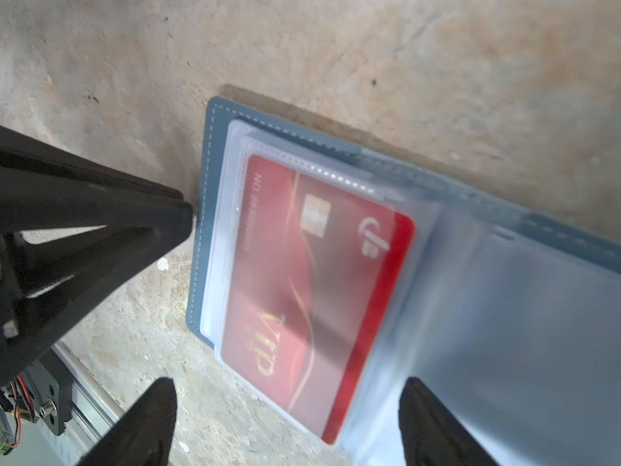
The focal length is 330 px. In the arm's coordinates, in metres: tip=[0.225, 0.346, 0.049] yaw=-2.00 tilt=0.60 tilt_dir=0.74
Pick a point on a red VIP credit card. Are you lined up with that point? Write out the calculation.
Red VIP credit card: at (322, 244)
Where the gripper would land if lowered vertically: (311, 355)
Gap right in the image ≈ 0.004 m
Gap up in the image ≈ 0.038 m
Image right, in the arm's axes = (cos(yaw), sin(yaw)) = (cos(-2.00), sin(-2.00)) = (-0.416, -0.909)
Image up, in the arm's axes = (-sin(yaw), cos(yaw)) = (0.909, -0.416)
Move = gap right * image right + gap up * image up = 0.004 * (-0.416, -0.909) + 0.038 * (0.909, -0.416) = (0.033, -0.019) m
New position = tip + move = (0.225, 0.346) + (0.033, -0.019) = (0.258, 0.327) m
Length of the move = sqrt(0.033^2 + (-0.019)^2) = 0.038 m
Lined up (within 0.02 m)? 0.038 >= 0.02, so no
